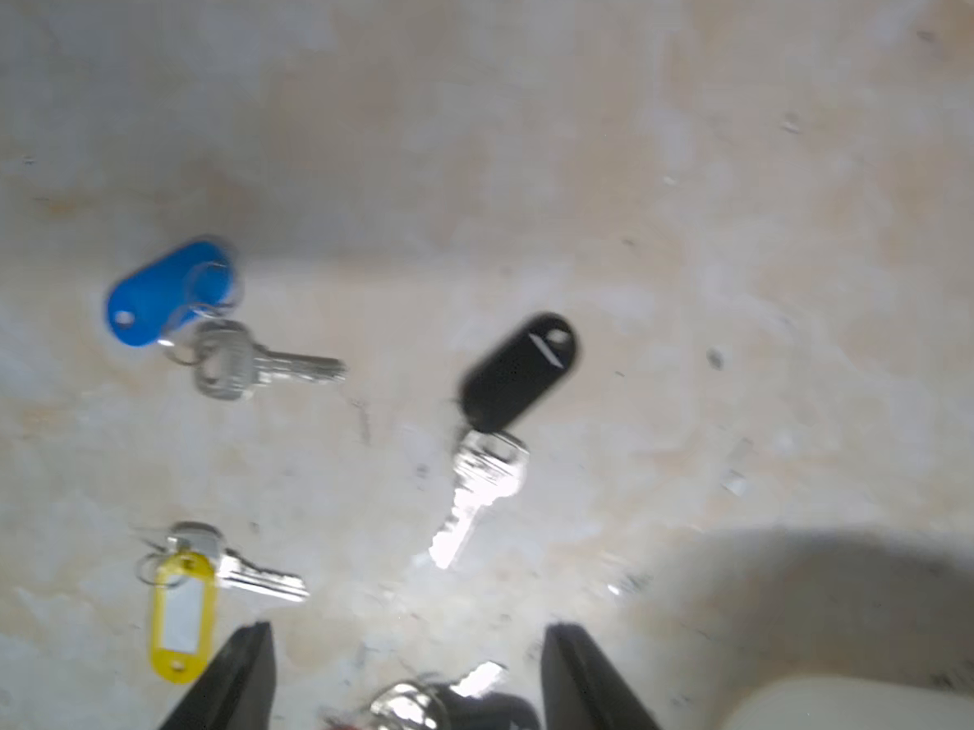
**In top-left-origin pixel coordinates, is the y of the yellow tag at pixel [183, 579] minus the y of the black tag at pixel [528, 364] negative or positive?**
positive

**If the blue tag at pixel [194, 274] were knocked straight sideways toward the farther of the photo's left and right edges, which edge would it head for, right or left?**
right

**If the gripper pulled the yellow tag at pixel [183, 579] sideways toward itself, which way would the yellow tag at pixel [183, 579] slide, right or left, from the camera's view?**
right

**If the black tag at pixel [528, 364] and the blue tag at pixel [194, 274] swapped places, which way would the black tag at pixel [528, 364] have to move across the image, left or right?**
left

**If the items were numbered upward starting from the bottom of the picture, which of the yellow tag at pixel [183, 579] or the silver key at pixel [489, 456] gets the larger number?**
the silver key

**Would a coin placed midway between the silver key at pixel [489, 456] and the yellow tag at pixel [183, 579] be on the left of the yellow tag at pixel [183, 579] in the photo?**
no

